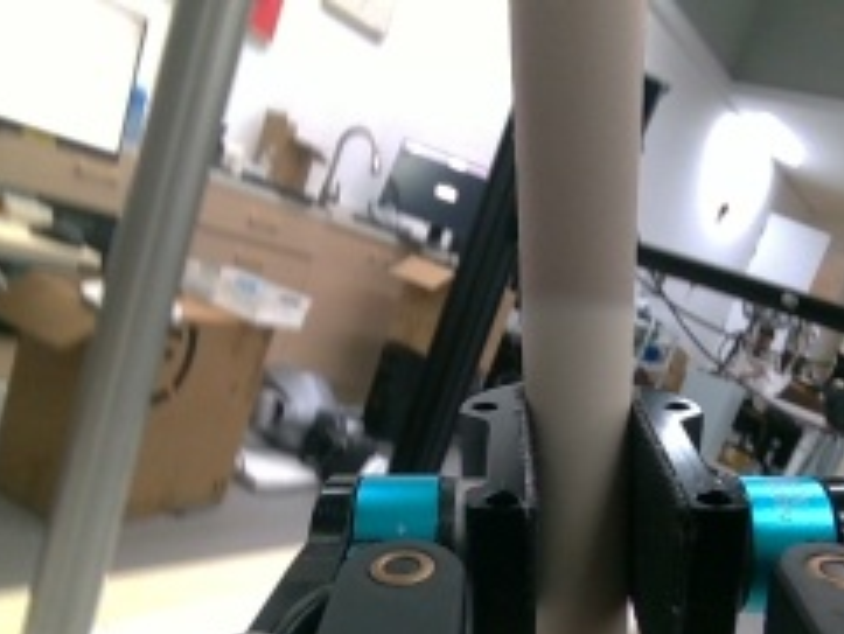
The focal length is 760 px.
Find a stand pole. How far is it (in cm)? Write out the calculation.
Pixel: (134, 334)
Endpoints: (84, 366), (152, 383)
Size in the image = √((152 − 84)² + (383 − 366)²) = 70 px
Actual size ≈ 1.9 cm
Depth = focal length × actual size / size in the image = 760 × 1.9 / 70 = 20.6 cm
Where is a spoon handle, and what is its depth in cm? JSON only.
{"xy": [572, 401], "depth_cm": 9.5}
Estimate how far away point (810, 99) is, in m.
5.558
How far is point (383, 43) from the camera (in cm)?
342.2
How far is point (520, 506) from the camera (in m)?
0.080
